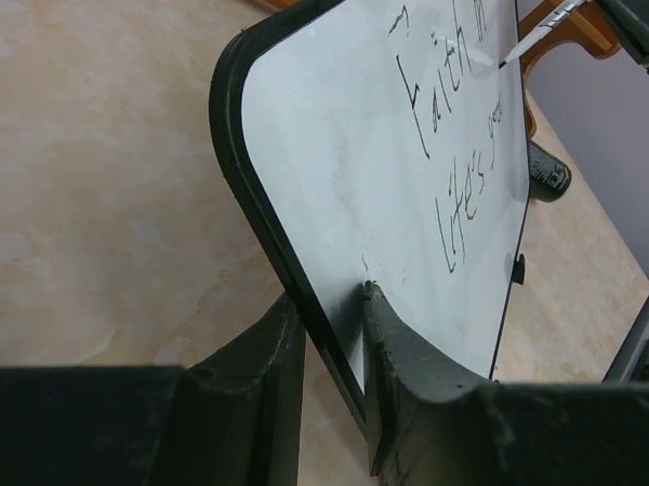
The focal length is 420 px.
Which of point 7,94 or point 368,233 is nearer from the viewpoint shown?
point 368,233

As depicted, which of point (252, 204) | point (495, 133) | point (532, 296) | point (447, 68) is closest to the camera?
point (252, 204)

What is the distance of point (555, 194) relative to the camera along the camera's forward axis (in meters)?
0.532

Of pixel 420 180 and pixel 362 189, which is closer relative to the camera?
pixel 362 189

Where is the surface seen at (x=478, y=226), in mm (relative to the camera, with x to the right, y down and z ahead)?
(105, -11, 285)

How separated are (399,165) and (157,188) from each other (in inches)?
6.55

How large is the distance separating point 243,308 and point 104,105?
0.518ft

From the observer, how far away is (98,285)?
0.224 metres

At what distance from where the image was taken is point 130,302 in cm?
23.0

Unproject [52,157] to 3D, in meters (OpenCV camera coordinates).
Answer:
(-0.154, -0.049, 0.238)

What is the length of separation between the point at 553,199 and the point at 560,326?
16.8 centimetres

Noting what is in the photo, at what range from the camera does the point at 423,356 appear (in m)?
0.086

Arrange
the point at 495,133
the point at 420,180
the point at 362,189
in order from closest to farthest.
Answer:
the point at 362,189 < the point at 420,180 < the point at 495,133

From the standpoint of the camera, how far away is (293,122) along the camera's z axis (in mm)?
115

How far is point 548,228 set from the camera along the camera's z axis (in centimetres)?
56.3

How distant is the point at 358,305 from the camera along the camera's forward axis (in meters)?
0.141

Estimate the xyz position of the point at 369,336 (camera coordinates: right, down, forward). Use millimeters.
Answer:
(12, 24, 110)

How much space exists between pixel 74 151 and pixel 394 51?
19.3 centimetres

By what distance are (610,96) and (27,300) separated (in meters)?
0.857

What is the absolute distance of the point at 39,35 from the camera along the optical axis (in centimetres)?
26.5

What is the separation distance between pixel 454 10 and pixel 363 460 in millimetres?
276

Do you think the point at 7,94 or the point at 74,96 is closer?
the point at 7,94

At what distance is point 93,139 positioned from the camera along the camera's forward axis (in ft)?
0.840
